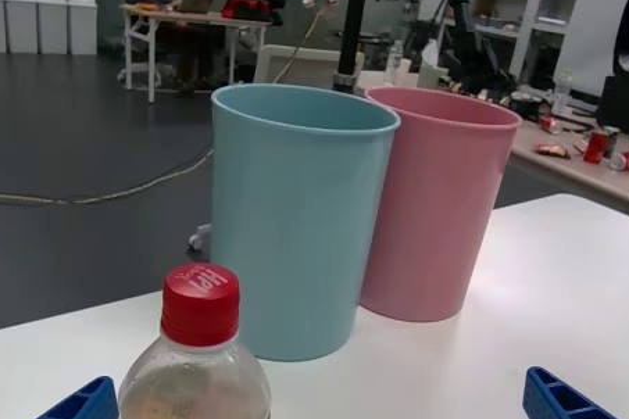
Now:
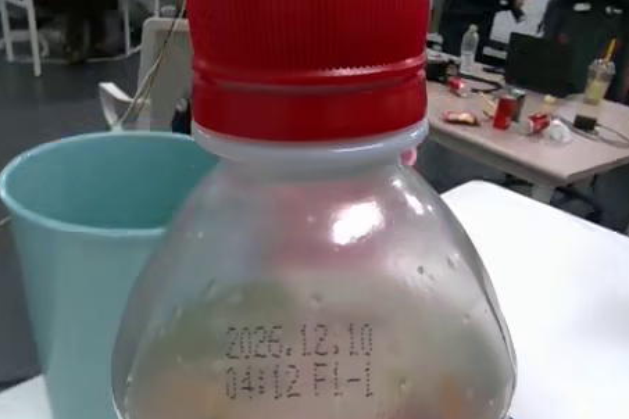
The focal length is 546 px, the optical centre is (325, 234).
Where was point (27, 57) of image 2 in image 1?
[143, 86]
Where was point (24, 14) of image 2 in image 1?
[145, 48]
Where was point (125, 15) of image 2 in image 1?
[231, 53]
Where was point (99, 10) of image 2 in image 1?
[209, 47]
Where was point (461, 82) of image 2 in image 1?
[553, 121]
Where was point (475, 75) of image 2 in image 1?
[567, 117]
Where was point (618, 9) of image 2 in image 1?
out of view
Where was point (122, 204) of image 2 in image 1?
hidden
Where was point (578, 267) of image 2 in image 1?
out of view
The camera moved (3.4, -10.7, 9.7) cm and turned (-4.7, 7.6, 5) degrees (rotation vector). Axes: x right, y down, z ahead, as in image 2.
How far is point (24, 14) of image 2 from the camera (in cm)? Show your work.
Match in image 1: (145, 48)
Lens distortion: small
Without the rotation = (145, 48) rotated by (4.7, -7.6, -5) degrees = (34, 5)
Disparity in x = 34 - 24 = 10 px
Pixels from centre = 34 - 325 = -291 px
Depth = (focal length × move right - pixels from centre × move ahead) / disparity = (546 × 3.4 - (-291) × 9.7) / 10 = (1856.4 - (-2822.7)) / 10 = 4679.1 / 10 = 467.9 cm
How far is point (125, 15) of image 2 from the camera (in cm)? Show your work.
Match in image 1: (231, 53)
Lens distortion: small
Without the rotation = (231, 53) rotated by (4.7, -7.6, -5) degrees = (131, 7)
Disparity in y = 7 - 15 = -8 px, too small to triangulate
Estimated depth ≈ 498.5 cm
